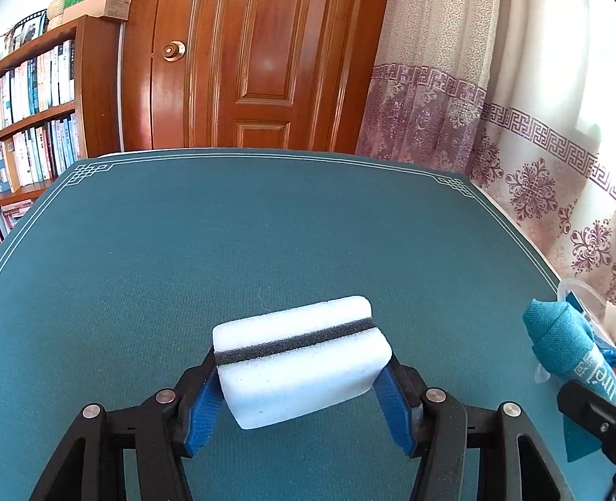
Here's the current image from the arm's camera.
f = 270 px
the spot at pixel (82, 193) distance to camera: 27.0 cm
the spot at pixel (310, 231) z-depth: 26.8 cm
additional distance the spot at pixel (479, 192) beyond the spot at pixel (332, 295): 25.9 cm
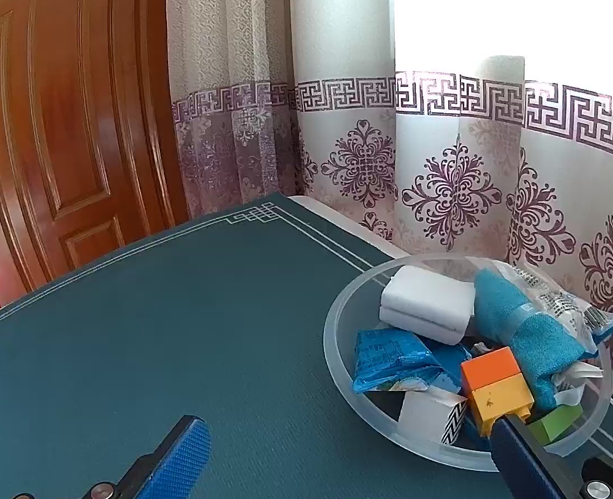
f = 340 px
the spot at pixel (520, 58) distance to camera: 27.8 cm
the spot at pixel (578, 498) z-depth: 4.3 cm
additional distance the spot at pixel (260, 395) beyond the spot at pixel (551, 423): 10.2 cm
